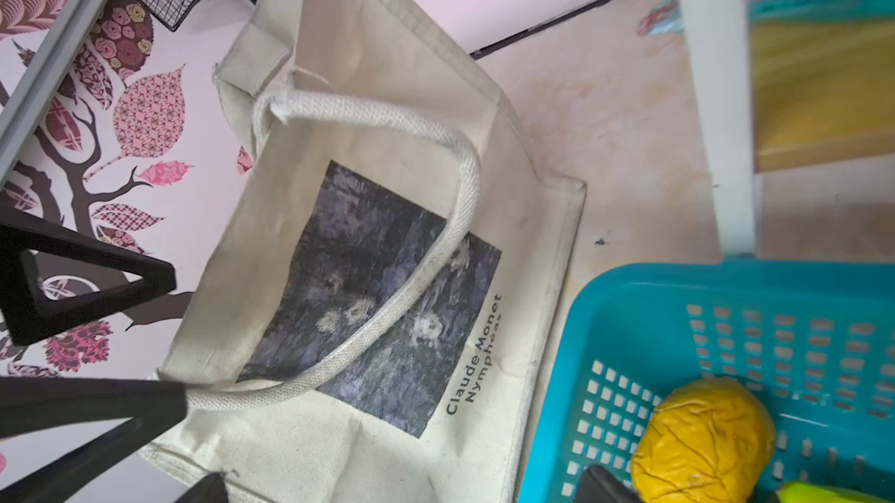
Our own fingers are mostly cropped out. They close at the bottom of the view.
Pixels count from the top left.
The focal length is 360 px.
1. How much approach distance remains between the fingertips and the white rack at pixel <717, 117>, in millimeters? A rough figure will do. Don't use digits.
fifty-eight millimetres
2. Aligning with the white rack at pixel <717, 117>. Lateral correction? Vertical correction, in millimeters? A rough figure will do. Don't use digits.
ninety-nine millimetres to the right, then eighty millimetres up
